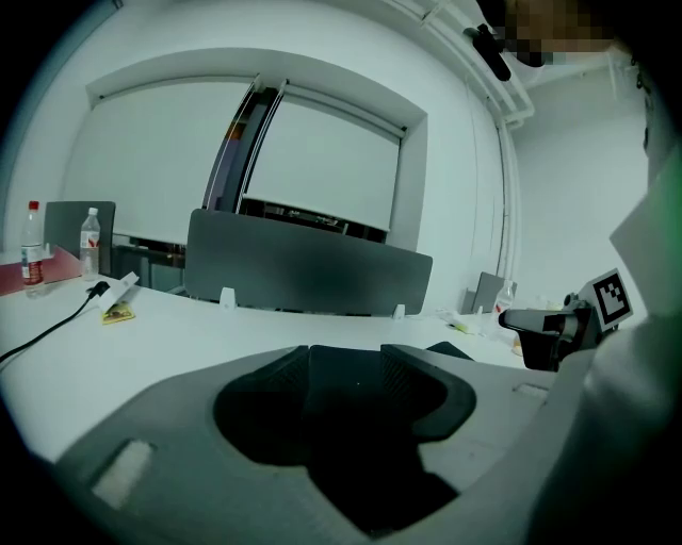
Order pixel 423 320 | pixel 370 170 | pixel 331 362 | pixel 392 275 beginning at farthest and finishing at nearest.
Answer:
pixel 370 170, pixel 423 320, pixel 392 275, pixel 331 362

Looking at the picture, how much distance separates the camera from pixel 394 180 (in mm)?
775

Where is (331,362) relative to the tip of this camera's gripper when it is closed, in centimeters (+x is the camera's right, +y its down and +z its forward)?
(-2.7, 11.8, 16.3)

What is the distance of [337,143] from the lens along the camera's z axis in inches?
25.37

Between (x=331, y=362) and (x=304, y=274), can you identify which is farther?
(x=304, y=274)

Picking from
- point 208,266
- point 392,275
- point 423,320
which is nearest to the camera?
point 208,266

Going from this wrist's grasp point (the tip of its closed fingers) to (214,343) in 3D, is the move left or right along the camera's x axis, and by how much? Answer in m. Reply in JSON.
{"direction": "left", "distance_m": 0.244}

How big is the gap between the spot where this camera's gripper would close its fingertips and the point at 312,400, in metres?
0.15

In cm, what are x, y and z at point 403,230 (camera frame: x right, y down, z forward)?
(28.4, -18.5, 71.6)

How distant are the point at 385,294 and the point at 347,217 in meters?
0.39

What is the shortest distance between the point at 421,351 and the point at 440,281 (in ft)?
2.60

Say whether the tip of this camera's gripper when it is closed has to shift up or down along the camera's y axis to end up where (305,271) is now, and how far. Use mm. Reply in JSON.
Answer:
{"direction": "up", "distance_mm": 48}

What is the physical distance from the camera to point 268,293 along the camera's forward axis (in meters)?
0.41

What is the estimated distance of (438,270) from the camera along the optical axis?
70.9 cm

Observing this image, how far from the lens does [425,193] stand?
0.61 meters

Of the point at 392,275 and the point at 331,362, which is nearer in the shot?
the point at 331,362

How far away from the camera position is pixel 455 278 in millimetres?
784

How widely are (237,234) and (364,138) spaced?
2.517ft

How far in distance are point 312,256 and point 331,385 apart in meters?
0.31

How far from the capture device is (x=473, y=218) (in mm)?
798

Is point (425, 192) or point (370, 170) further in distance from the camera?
point (370, 170)

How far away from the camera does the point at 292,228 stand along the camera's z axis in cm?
39.6

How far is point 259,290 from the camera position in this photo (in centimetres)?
39.7

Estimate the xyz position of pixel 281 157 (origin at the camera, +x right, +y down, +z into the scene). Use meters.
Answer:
(-0.255, -0.477, 0.576)

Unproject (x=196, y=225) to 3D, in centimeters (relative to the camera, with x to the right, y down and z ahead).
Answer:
(-36.7, -11.3, 31.7)

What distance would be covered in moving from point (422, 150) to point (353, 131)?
1.155 ft

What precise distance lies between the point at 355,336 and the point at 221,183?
72.7cm
